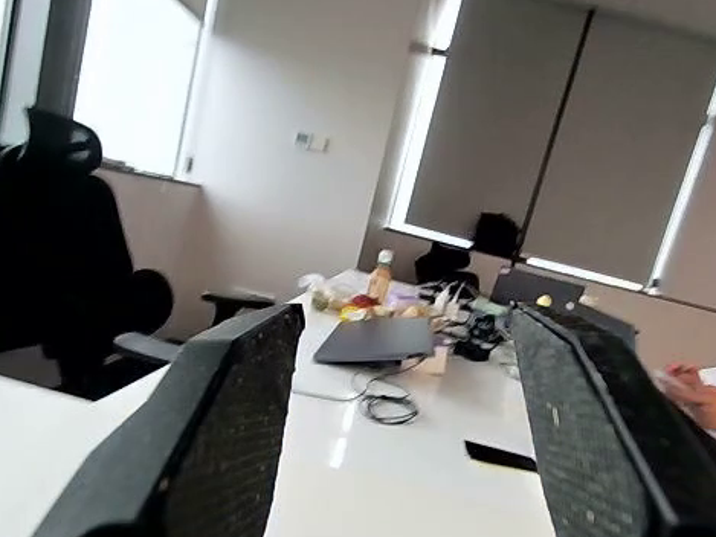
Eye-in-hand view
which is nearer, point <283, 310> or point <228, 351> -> Point <228, 351>.
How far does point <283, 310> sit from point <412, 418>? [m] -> 0.671 meters.
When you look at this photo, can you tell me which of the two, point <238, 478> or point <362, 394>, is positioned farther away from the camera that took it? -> Point <362, 394>.
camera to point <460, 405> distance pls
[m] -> 0.810 meters.
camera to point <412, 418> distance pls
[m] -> 0.715 meters.
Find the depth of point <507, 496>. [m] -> 0.551 meters.
